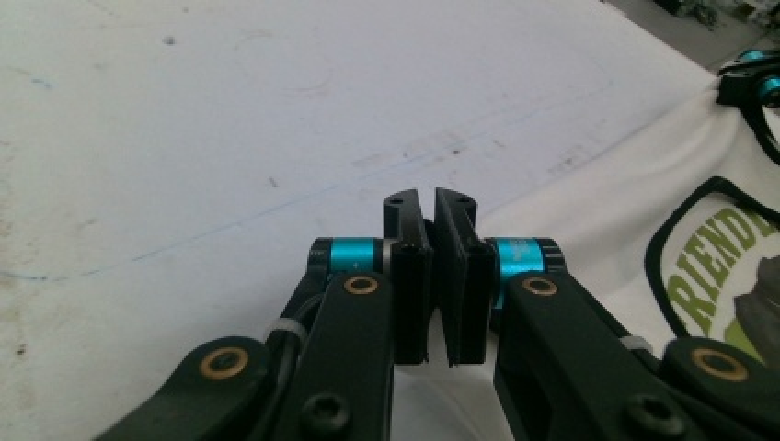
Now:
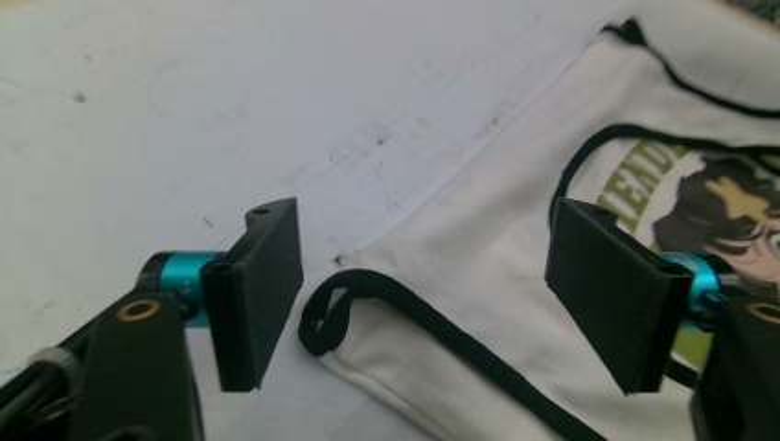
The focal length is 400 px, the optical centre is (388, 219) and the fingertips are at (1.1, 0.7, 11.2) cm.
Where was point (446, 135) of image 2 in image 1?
[520, 162]
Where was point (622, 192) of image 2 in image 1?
[702, 257]
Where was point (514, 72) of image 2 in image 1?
[587, 123]
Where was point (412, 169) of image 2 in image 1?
[486, 185]
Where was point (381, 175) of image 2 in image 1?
[454, 182]
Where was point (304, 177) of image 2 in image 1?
[377, 165]
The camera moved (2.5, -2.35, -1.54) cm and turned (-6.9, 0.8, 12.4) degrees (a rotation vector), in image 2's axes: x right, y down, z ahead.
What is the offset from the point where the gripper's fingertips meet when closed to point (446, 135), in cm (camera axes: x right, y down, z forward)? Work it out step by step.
Match in image 1: (520, 162)
Lens distortion: small
Without the rotation = (520, 162) rotated by (6.9, -0.8, -12.4) degrees = (497, 85)
Parallax in x = 497 − 446 = 51 px
Pixels from centre = 497 − 388 = 109 px
Depth = (focal length × move right − pixels from centre × move ahead) / parallax = (400 × 2.5 − 109 × (-1.54)) / 51 = (1000 − (-167.86)) / 51 = 1167.86 / 51 = 22.9 cm
Right of the camera = (x − centre x) × depth / focal length = (446 − 388) × 22.9 / 400 = 3.3 cm
Down from the camera = (y − centre y) × depth / focal length = (135 − 219) × 22.9 / 400 = -4.8 cm
From the fingertips = (right, down, depth) − fingertips = (3.3, -4.8, 22.9) − (1.1, 0.7, 11.2) = (2.2, -5.5, 11.7) cm
Between the fingers? no
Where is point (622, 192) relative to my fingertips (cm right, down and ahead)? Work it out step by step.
Match in image 1: (702, 257)
Lens distortion: small
Without the rotation = (702, 257) rotated by (6.9, -0.8, -12.4) degrees = (691, 142)
Parallax in x = 691 − 622 = 69 px
Pixels from centre = 691 − 388 = 303 px
Depth = (focal length × move right − pixels from centre × move ahead) / parallax = (400 × 2.5 − 303 × (-1.54)) / 69 = (1000 − (-466.62)) / 69 = 1466.62 / 69 = 21.3 cm
Right of the camera ≈ 12.6 cm
Down from the camera ≈ -1.5 cm
From the fingertips = (right, down, depth) − fingertips = (12.6, -1.5, 21.3) − (1.1, 0.7, 11.2) = (11.5, -2.2, 10.1) cm
Between the fingers? no
